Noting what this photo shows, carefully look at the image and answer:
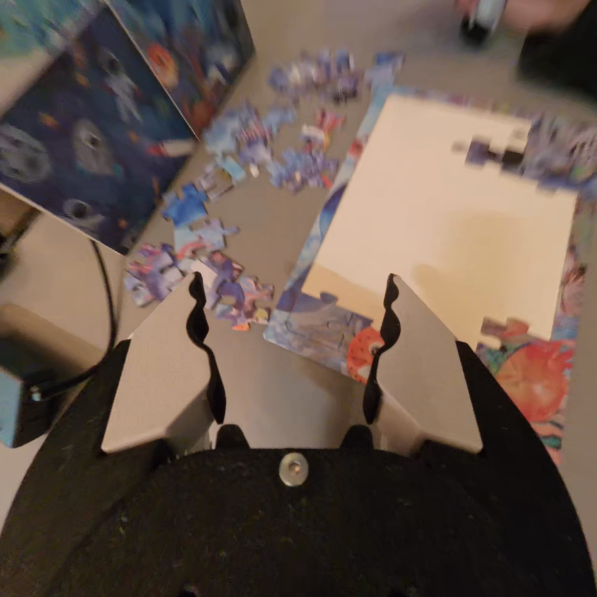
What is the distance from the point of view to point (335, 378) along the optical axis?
0.629ft

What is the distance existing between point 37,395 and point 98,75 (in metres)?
0.23

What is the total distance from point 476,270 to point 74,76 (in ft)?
1.09

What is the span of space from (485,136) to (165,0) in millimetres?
310

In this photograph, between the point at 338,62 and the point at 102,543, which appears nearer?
the point at 102,543

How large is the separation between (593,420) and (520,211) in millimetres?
165

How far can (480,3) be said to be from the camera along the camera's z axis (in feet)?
0.78

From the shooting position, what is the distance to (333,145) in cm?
25.8

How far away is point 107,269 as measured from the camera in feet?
0.79

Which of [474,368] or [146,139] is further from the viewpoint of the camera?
[146,139]

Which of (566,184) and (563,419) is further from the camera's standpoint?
(566,184)

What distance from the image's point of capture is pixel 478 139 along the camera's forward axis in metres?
0.24

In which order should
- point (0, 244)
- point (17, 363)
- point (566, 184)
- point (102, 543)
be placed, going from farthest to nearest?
point (0, 244) > point (566, 184) > point (17, 363) > point (102, 543)

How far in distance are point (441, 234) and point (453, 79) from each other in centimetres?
19.1

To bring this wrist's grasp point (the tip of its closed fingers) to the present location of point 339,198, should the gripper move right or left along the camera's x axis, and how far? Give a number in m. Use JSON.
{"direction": "right", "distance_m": 0.039}

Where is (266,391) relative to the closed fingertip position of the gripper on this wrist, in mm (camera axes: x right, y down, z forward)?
(-25, 86, 40)

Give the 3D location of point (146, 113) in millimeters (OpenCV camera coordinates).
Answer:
(-134, -164, 222)

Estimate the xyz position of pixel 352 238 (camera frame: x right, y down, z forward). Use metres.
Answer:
(0.049, -0.054, 0.225)

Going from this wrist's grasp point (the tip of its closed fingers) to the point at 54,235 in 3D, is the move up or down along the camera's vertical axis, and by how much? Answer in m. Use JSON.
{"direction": "up", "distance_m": 0.050}

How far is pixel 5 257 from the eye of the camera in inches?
9.98

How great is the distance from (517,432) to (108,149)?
0.29 metres

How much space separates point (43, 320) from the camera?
0.748 ft

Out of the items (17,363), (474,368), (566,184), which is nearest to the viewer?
(474,368)

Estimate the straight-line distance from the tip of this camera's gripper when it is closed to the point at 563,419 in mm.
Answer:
205

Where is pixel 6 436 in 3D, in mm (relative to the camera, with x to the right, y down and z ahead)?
(-205, 97, 176)

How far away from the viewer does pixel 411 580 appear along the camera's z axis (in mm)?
38

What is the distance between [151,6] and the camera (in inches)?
8.00
